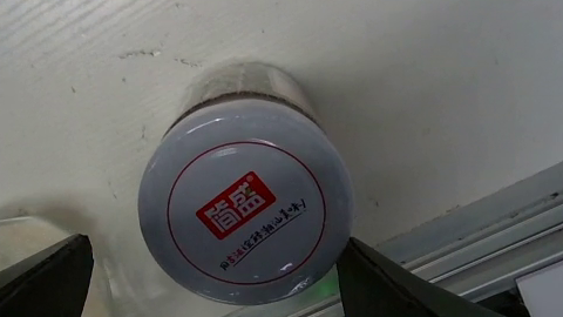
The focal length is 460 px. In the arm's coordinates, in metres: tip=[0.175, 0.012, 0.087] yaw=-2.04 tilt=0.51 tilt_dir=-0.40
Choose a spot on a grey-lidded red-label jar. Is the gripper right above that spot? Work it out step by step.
Grey-lidded red-label jar: pixel (248, 194)
Where the gripper would land: (214, 247)
Offset right in the image ≈ 0.011 m
Offset up in the image ≈ 0.025 m
Image right, in the arm's axes = (cos(yaw), sin(yaw)) = (cos(-2.04), sin(-2.04)) = (-0.452, -0.892)
Image up, in the arm's axes = (-sin(yaw), cos(yaw)) = (0.892, -0.452)
Move = offset right × image right + offset up × image up = 0.011 × (-0.452, -0.892) + 0.025 × (0.892, -0.452) = (0.017, -0.021) m
Goal = tip + move = (0.175, 0.012) + (0.017, -0.021) = (0.192, -0.009) m
Length of the move = √(0.017² + (-0.021)²) = 0.027 m
Lined up (within 0.02 m)? 0.027 ≥ 0.02, so no
